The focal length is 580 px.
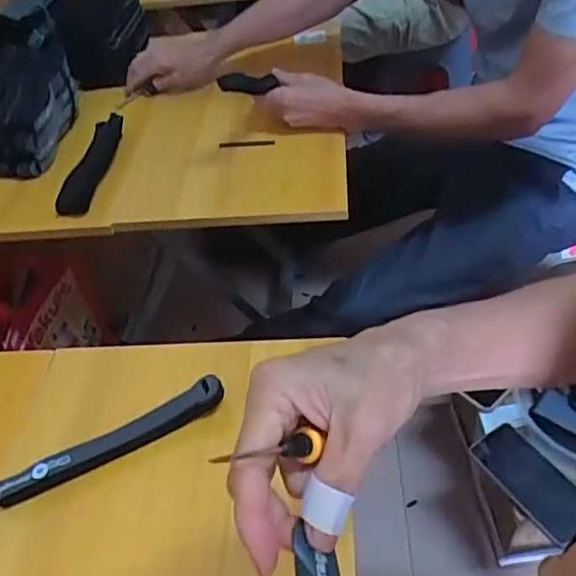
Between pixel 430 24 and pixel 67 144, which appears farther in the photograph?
pixel 430 24

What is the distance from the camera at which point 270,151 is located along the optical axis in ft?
2.720

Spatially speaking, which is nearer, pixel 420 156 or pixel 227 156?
pixel 227 156

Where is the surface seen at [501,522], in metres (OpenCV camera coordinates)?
(0.314, 0.343, 0.848)

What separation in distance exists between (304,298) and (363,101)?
0.623 m

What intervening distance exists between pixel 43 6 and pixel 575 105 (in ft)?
2.905

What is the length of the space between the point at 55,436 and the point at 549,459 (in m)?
0.618

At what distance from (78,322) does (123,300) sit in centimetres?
9.8

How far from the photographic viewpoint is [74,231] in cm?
74.6

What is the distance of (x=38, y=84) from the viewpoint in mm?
809

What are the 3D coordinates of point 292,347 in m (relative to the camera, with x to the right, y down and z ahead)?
(0.005, 0.059, 0.574)

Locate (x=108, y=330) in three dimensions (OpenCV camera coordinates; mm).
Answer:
(-366, 86, 1198)

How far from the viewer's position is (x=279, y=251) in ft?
4.110

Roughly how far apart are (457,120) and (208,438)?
0.500m

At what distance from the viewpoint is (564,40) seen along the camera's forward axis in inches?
25.90

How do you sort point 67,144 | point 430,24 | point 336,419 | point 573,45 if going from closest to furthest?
point 336,419, point 573,45, point 67,144, point 430,24

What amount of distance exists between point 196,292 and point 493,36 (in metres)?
0.679

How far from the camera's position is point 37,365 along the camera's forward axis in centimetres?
58.2

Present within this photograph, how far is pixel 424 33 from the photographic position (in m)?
1.473

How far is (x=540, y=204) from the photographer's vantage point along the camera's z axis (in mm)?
848

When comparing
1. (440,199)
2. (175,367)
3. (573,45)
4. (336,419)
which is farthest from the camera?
(440,199)

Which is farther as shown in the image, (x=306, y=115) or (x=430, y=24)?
(x=430, y=24)

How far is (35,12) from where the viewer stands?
102.9 cm
